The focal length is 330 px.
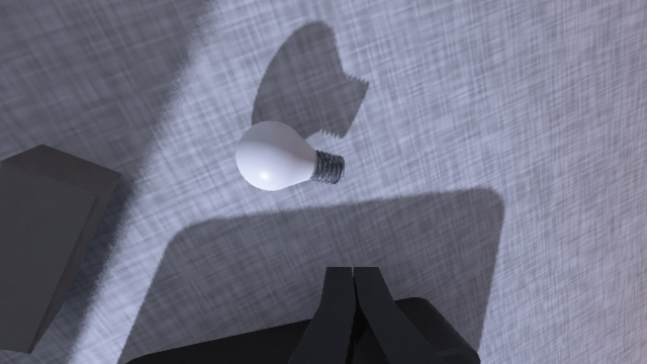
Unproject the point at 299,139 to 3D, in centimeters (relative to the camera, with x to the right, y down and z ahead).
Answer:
(-1.0, -1.7, 13.2)

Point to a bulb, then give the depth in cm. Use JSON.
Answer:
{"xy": [283, 158], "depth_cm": 12.4}

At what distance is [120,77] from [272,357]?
0.141 metres

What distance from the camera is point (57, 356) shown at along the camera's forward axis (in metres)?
0.150

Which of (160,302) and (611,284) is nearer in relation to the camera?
(160,302)

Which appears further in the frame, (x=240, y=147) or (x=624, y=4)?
(x=624, y=4)

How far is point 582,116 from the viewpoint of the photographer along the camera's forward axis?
7.93 inches

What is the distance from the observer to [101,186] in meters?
0.116

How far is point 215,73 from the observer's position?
0.134m

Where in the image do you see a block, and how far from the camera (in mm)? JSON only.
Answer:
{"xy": [44, 236], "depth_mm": 108}

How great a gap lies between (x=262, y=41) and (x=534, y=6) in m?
0.141

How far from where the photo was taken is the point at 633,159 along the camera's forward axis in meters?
0.228

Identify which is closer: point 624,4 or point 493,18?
point 493,18

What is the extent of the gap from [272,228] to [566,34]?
0.190 metres

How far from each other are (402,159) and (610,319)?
0.266m

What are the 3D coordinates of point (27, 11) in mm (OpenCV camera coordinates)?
(-100, -58, 111)

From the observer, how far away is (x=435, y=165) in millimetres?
180

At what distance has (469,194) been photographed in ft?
0.634

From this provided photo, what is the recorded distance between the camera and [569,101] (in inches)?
7.66
